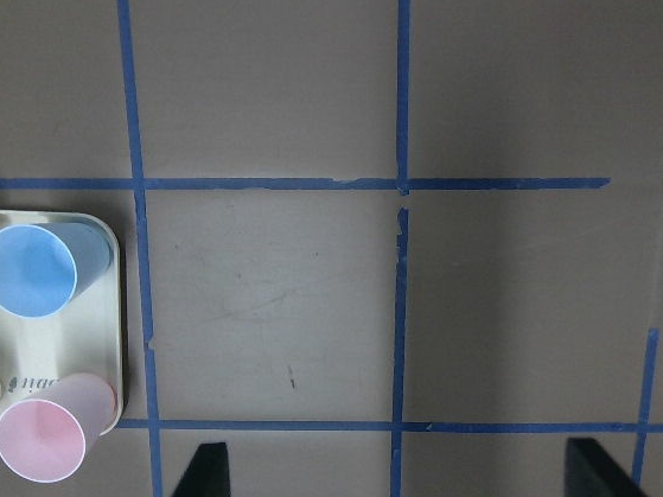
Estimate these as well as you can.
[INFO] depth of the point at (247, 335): 530 millimeters.
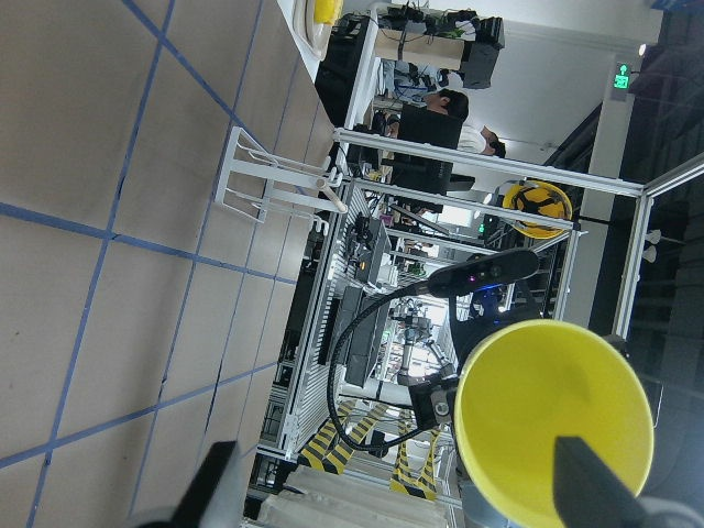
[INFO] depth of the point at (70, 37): 458 millimeters.
